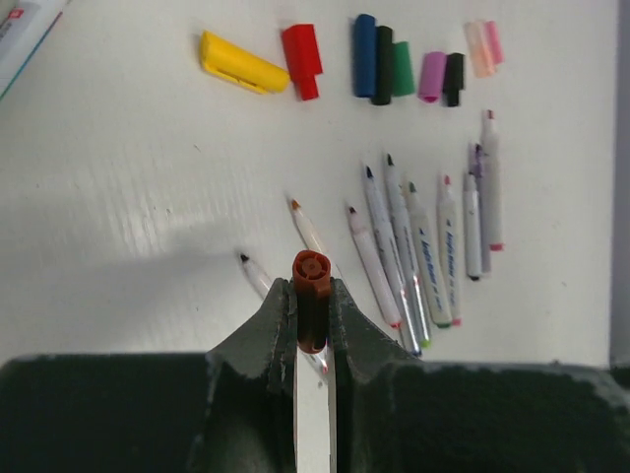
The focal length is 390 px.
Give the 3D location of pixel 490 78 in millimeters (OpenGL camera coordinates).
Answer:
(138, 128, -302)

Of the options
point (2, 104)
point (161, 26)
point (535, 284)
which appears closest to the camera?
point (2, 104)

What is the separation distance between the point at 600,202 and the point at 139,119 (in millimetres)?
538

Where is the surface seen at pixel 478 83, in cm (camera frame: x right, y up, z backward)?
(12.5, 12.0, -29.2)

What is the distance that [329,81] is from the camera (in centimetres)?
20.7

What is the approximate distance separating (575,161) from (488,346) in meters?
0.24

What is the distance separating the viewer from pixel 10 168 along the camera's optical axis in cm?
12.9

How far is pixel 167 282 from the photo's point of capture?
0.538 feet

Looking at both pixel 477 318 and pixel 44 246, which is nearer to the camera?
pixel 44 246

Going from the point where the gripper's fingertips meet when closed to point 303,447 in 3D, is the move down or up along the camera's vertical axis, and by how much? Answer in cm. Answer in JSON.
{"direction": "down", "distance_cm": 10.0}

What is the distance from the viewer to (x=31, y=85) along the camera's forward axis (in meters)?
0.13

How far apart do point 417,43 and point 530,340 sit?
30.6 centimetres

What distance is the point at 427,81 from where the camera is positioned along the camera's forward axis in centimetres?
24.7

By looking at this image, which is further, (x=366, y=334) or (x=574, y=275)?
(x=574, y=275)

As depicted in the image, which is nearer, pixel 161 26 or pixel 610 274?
pixel 161 26

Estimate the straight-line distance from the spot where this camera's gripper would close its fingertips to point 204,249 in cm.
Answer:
5.7

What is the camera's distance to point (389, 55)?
21.7 cm

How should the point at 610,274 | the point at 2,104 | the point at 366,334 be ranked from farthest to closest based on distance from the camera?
the point at 610,274
the point at 2,104
the point at 366,334

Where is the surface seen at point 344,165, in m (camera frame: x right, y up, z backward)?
(0.016, 0.042, -0.217)

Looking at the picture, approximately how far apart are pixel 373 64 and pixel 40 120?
160mm

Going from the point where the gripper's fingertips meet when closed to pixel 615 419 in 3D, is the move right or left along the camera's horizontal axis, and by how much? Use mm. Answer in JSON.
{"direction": "right", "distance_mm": 24}

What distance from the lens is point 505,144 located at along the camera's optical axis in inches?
12.77

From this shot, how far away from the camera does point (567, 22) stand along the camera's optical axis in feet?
1.24

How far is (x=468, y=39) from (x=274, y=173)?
195mm

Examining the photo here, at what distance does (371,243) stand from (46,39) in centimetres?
17.3

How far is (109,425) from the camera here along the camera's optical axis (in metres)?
0.03

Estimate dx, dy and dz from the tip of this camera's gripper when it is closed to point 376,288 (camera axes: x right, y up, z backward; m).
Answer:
(0.037, -0.011, -0.088)
